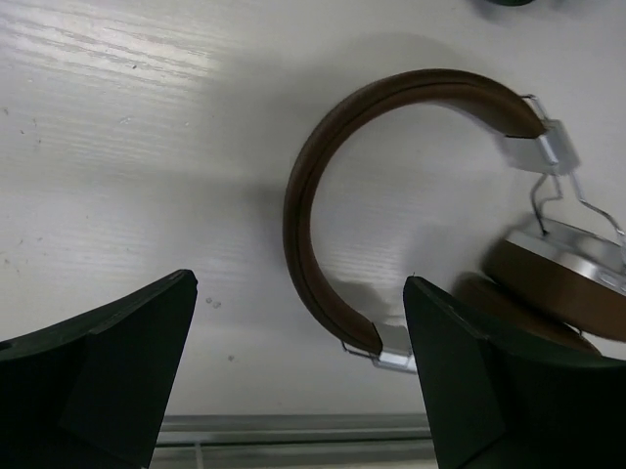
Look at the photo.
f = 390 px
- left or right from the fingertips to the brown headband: Right.
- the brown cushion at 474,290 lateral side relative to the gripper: Right.
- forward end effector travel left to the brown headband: 3 inches.
